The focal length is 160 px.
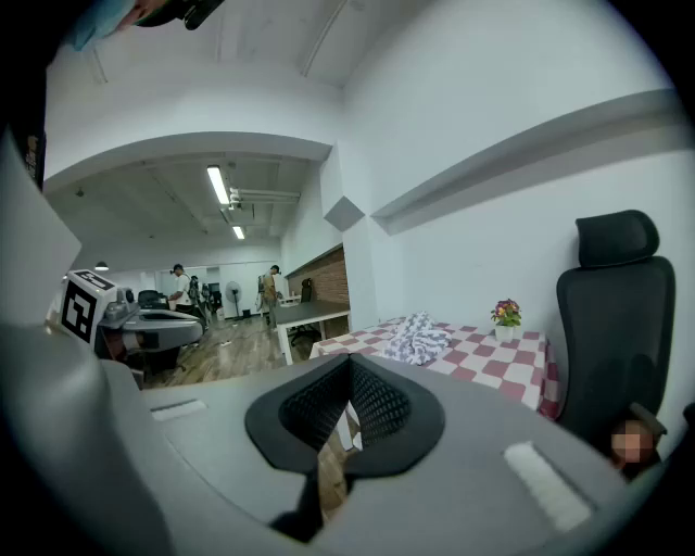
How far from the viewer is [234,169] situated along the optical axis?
2335mm

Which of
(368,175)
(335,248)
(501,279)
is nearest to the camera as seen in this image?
(501,279)

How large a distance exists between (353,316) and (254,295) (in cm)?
512.8

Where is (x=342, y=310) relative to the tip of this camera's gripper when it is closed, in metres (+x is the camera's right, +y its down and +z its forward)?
(-0.058, 0.331, 1.643)

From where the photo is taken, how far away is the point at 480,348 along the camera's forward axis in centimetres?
45.3

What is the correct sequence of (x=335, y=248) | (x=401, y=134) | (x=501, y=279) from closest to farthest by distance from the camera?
1. (x=501, y=279)
2. (x=401, y=134)
3. (x=335, y=248)

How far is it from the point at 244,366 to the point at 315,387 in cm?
273.9

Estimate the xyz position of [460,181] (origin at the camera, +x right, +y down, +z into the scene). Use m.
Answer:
(0.563, -0.466, 0.661)

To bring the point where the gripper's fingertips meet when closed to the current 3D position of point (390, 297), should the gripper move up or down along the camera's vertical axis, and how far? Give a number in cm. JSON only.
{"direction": "down", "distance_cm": 10.6}

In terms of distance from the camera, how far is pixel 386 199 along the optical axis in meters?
0.948

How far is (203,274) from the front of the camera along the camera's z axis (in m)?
4.723

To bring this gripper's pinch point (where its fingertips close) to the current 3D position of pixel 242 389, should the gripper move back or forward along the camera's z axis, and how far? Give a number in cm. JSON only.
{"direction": "back", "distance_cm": 4.8}

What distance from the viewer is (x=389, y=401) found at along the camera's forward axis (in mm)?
67

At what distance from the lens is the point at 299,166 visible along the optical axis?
2649 millimetres

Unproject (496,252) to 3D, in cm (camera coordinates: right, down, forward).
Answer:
(65.3, -9.8, 57.4)

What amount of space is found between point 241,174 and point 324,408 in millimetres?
3757

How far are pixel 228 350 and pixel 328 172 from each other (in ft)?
11.249

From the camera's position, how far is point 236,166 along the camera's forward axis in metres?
2.278

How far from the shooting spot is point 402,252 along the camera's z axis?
3.583 ft

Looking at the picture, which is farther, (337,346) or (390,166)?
(390,166)

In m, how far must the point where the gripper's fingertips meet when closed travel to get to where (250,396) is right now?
0.063

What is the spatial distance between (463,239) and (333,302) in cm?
190.7

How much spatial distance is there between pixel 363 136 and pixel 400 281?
115.9cm

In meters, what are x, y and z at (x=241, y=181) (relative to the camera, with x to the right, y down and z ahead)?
(-2.177, -1.893, 2.726)

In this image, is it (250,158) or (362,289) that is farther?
(250,158)

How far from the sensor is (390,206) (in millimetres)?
981

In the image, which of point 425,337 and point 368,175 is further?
point 368,175
